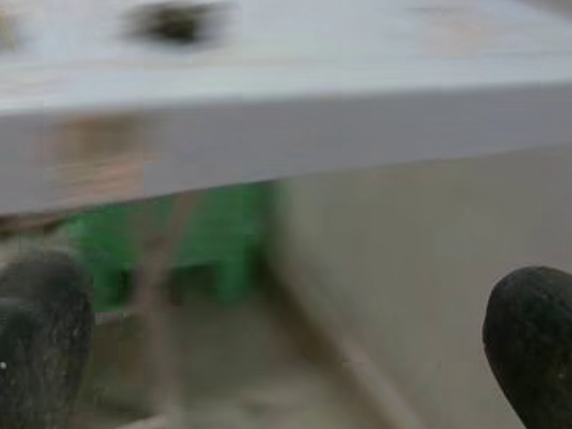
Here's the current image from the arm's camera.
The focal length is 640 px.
When the spot at pixel <292, 123> and the spot at pixel <81, 191> are compared by distance to the camera, the closer is the spot at pixel <81, 191>.
Of the two, the spot at pixel <530, 362> and the spot at pixel <568, 89>, the farther is the spot at pixel <568, 89>.
From the viewpoint of this photo, the spot at pixel <52, 261> is 9 cm away.
The distance from the camera to the spot at pixel <334, 108> is 29 cm.
Along the camera's viewing axis, the spot at pixel <223, 95> is 26 cm out.
